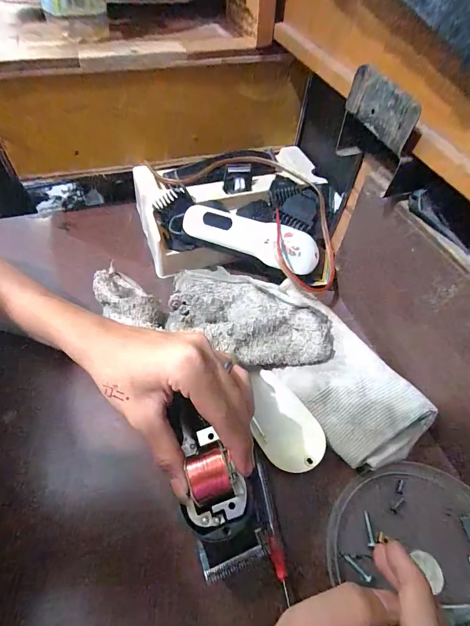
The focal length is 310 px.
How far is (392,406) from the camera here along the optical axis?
260mm

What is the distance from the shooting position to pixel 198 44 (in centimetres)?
33.8

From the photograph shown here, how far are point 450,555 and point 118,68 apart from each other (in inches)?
20.06

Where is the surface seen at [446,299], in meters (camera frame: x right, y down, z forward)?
(0.152, -0.008, 0.230)

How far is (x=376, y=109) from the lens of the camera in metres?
0.227

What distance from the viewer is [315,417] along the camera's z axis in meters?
0.263

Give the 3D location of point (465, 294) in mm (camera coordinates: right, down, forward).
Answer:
(155, -11, 215)

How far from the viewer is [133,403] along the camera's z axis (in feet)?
0.665

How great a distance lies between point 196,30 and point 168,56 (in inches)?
2.74

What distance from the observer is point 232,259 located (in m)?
0.357

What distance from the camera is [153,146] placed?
41.7 cm

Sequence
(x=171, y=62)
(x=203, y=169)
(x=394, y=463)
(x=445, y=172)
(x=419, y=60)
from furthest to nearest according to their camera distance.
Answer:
1. (x=203, y=169)
2. (x=171, y=62)
3. (x=394, y=463)
4. (x=419, y=60)
5. (x=445, y=172)

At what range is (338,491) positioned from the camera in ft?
0.784

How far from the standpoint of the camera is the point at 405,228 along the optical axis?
0.249 meters

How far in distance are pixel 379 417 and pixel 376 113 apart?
0.750 feet

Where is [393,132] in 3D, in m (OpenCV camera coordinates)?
(0.105, -0.119, 0.217)

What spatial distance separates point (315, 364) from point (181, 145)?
1.104ft

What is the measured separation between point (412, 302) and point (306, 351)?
0.093 metres

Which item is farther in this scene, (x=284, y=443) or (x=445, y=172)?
(x=284, y=443)

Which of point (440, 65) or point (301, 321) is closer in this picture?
point (440, 65)

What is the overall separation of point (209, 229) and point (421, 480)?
290 millimetres

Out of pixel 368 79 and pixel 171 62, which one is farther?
pixel 171 62

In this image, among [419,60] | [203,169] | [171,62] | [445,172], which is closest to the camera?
[445,172]
